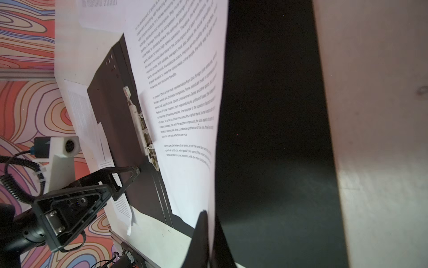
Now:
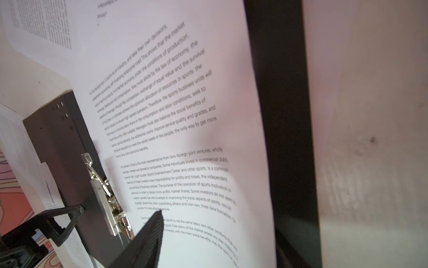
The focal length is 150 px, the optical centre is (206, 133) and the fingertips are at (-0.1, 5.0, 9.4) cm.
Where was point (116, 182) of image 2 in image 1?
[148, 113]
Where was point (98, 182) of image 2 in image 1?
[137, 117]
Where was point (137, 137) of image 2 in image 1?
[169, 65]
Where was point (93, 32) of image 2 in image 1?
out of view
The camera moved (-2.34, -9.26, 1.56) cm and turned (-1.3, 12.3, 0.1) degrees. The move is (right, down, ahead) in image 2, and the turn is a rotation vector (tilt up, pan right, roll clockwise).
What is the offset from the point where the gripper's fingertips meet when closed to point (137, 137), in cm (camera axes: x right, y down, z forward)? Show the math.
Same point in image 1: (169, 65)
Lens distortion: small
With the camera's turn undone = (169, 65) rotated by (1.3, -12.3, -0.1) degrees = (132, 55)
Disparity in y = 55 - 137 = -82 px
Pixels from centre = 55 - 133 = -78 px
Depth = (focal length · move down - pixels from centre · move ahead) / disparity = (150 · (-9.26) - (-78) · 1.56) / (-82) = (-1389 - (-121.68)) / (-82) = -1267.32 / (-82) = 15.5 cm
Right of the camera = (x - centre x) · depth / focal length = (137 - 206) · 15.5 / 150 = -7.1 cm
Down from the camera = (y - centre y) · depth / focal length = (137 - 133) · 15.5 / 150 = 0.4 cm
Offset = (right, down, depth) - fingertips = (-7.1, 0.4, 15.5) - (-0.1, 5.0, 9.4) = (-7.0, -4.6, 6.1) cm
Would the fingertips close on that exact spot? no
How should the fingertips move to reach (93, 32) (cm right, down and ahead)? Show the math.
Same point in image 1: out of view, so can't triangulate
Depth by eye ≈ 13.8 cm
Right of the camera ≈ -10.4 cm
Down from the camera ≈ -8.7 cm
Offset = (right, down, depth) - fingertips = (-10.4, -8.7, 13.8) - (-0.1, 5.0, 9.4) = (-10.3, -13.7, 4.4) cm
Would the fingertips close on that exact spot? no
